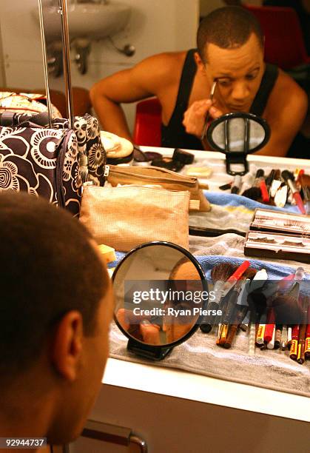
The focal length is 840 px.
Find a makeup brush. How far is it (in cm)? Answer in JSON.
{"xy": [252, 320], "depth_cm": 132.5}
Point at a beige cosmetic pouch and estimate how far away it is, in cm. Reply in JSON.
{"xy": [135, 215], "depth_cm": 151.4}
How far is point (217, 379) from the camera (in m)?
1.255
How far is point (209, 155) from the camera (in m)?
1.951
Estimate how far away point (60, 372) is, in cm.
94.8
